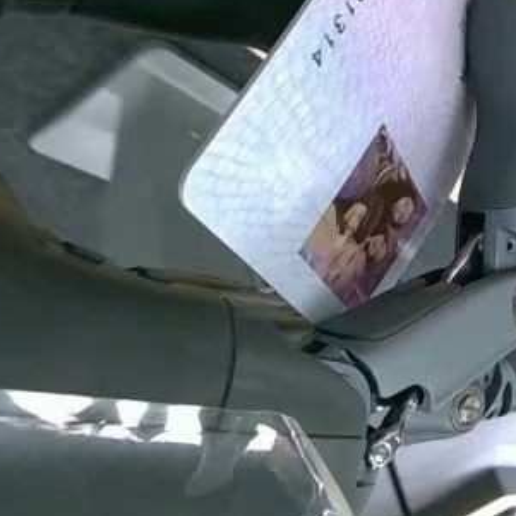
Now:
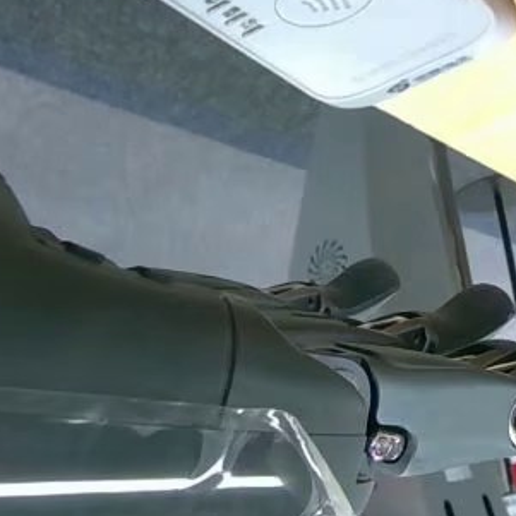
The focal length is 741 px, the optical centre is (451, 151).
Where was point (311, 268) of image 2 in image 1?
hidden
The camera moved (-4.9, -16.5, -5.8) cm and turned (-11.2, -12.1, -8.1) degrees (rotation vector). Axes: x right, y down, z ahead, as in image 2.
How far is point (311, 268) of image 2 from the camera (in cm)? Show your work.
In image 1: hidden, so can't triangulate
Depth by eye ≈ 127.7 cm
